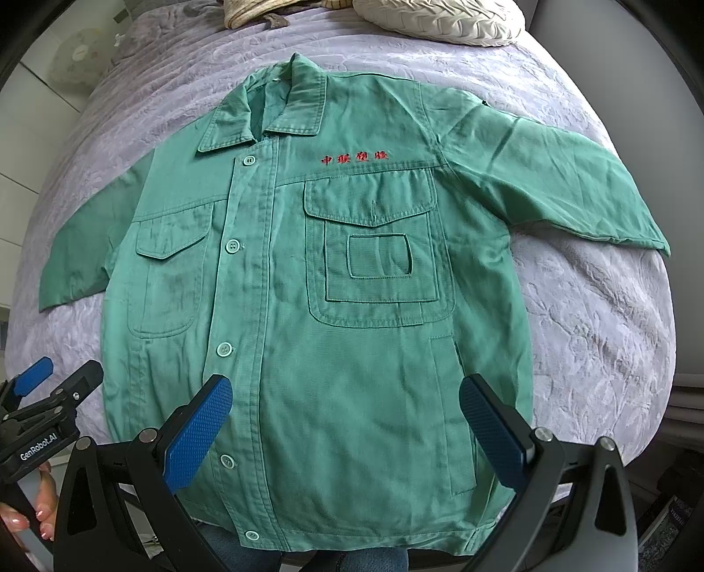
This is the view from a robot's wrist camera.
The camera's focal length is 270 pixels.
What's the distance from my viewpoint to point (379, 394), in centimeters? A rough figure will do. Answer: 21 cm
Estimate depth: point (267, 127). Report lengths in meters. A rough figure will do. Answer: 0.28 m
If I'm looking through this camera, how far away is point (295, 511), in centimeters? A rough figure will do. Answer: 18 cm
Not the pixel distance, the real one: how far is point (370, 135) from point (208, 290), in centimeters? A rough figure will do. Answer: 24 cm
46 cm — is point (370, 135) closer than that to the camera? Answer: Yes
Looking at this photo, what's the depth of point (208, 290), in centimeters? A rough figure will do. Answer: 24 cm
